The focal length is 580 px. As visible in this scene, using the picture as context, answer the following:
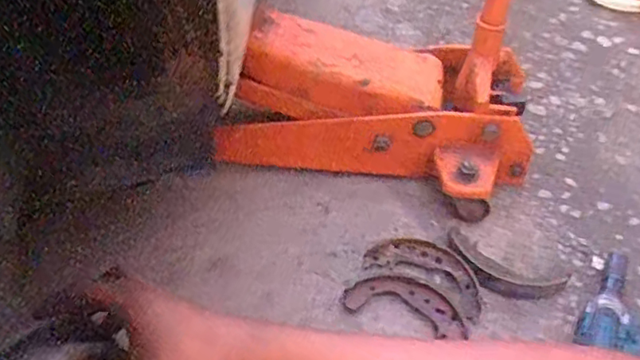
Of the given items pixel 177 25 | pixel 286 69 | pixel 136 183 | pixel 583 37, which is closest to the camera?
pixel 177 25

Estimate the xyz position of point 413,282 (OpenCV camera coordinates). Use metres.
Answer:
(0.125, 0.137, 0.770)

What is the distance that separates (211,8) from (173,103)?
0.373ft

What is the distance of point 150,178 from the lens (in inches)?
22.89

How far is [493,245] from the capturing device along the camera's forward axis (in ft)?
2.772

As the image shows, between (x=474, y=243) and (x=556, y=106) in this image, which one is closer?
(x=474, y=243)

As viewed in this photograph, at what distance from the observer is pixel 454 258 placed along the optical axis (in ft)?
2.635

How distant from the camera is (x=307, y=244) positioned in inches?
33.89

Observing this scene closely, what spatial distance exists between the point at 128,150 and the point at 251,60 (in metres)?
0.333

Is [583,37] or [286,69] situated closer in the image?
[286,69]

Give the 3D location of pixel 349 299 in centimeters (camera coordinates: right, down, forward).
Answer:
(4.0, 16.3, 78.7)

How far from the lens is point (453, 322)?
764mm

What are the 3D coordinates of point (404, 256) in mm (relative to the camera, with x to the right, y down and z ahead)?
(120, 109, 819)

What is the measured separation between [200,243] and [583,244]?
0.560 metres

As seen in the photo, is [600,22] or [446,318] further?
[600,22]

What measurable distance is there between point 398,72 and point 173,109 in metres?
0.412

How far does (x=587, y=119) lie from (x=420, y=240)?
436 millimetres

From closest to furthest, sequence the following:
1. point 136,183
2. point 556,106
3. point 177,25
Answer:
1. point 177,25
2. point 136,183
3. point 556,106

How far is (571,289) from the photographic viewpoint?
0.817 m

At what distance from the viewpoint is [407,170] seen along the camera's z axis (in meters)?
0.918

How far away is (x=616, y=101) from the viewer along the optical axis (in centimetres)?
102.9

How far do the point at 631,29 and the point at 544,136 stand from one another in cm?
37.7

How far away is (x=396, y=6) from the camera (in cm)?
126.0
